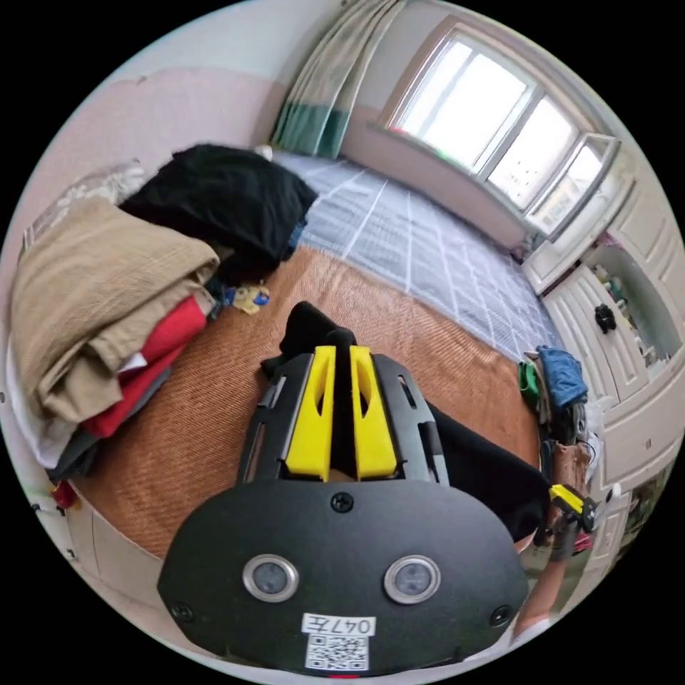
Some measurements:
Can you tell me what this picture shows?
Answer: A gripper with yellow jaws is held over a bed with a brown mat, a dark garment and piles of clothes, in a room with a bright window.
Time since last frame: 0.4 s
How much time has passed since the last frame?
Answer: 0.4 s
Guess how far the black garment @ (221, 200) is from the lens. Reply in plain English.
Answer: Approximately 25.9 centimeters.
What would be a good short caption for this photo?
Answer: Gripper over a bed with clothes
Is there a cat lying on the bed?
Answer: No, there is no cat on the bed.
